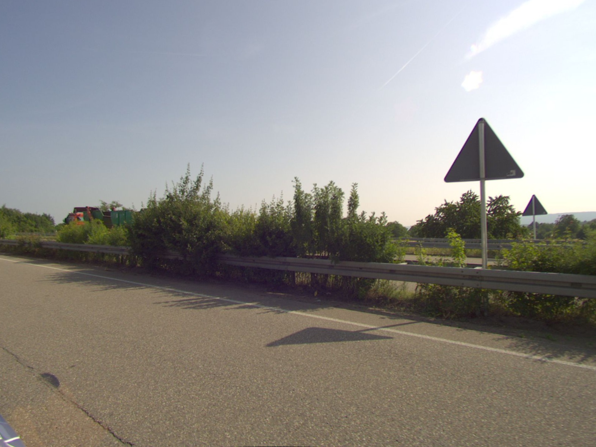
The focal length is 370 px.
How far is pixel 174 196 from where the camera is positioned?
11293 millimetres

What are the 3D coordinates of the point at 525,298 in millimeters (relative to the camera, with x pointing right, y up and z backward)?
(3568, -1147, -6090)

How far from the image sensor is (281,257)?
28.0 feet

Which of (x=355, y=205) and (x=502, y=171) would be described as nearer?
(x=502, y=171)

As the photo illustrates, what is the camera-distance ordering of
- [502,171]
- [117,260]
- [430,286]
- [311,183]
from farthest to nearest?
[117,260], [311,183], [430,286], [502,171]

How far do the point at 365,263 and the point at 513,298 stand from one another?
95.9 inches

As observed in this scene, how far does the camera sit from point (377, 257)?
7339mm

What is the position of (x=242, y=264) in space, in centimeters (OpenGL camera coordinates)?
(-142, -101, -939)

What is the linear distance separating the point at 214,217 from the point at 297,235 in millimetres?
3634

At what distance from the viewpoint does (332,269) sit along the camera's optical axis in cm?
772

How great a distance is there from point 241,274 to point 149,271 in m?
4.12

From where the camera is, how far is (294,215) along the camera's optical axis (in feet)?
27.4

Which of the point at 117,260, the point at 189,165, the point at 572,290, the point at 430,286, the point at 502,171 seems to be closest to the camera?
the point at 572,290

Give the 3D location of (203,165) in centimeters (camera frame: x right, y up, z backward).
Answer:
(-306, 181, -1186)

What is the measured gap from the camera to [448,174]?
21.8 ft

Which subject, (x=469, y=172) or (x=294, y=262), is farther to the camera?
(x=294, y=262)

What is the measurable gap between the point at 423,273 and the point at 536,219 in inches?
631

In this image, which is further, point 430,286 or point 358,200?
point 358,200

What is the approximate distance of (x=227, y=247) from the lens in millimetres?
9396

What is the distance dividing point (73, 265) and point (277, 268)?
11.4 metres

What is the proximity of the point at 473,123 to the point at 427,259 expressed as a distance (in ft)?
8.08

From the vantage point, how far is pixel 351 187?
7758 millimetres

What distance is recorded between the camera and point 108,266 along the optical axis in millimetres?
14135
